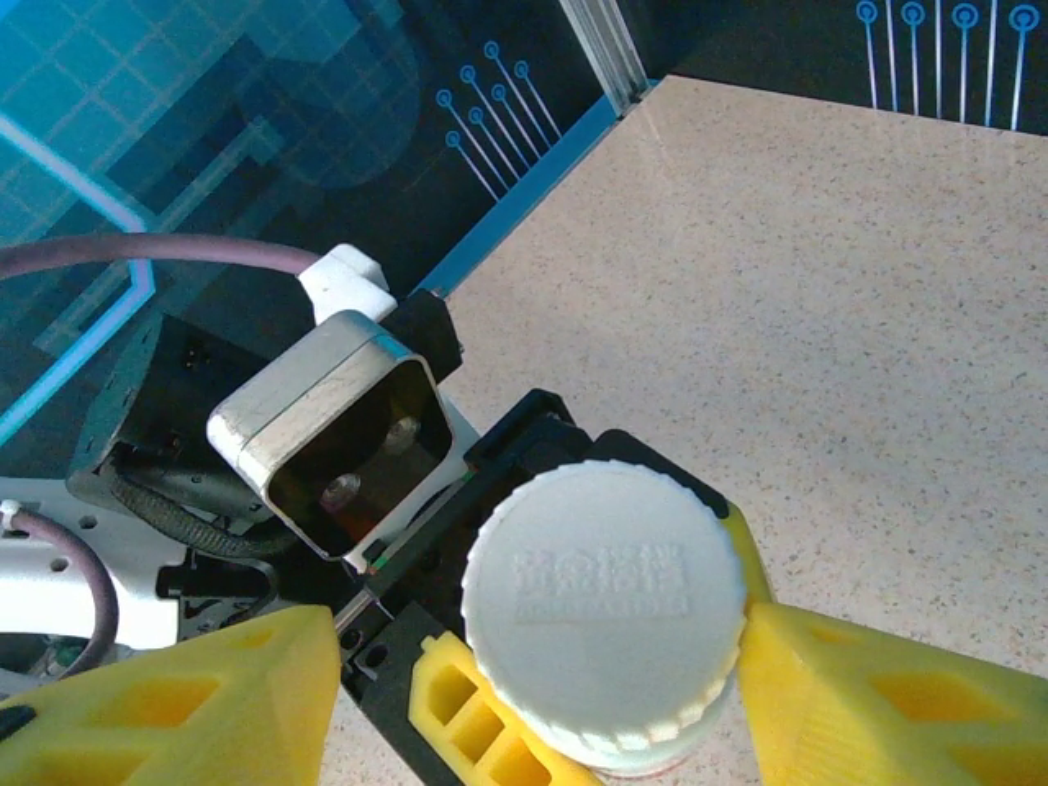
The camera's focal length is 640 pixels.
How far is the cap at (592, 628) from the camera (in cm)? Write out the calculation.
True size ≈ 4.1 cm
Edges: (539, 735), (667, 479)
Size in the image = √((667 − 539)² + (735 − 479)²) = 286 px
Distance from the camera = focal length × true size ÷ size in the image = 640 × 4.1 ÷ 286 = 9.2 cm
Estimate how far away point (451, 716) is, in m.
0.14
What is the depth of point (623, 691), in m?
0.08
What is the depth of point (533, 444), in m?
0.19
